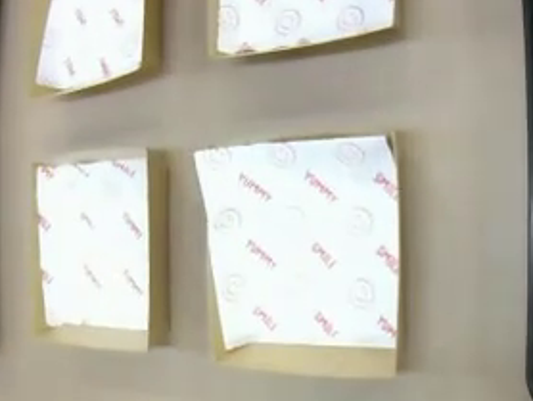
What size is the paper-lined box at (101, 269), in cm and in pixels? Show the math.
True size ~ 14.9 cm
Edges: (100, 152), (103, 348)
Size in the image = sqrt((103 - 100)**2 + (348 - 152)**2) = 196 px
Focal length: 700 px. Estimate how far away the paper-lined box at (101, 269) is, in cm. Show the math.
Distance = focal length * true size / size in the image = 700 * 14.9 / 196 = 53.2 cm
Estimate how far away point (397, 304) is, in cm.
41.6
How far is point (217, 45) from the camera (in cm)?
45.4
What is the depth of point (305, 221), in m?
0.437
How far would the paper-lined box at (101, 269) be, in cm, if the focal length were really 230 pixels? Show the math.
Distance = focal length * true size / size in the image = 230 * 14.9 / 196 = 17.5 cm
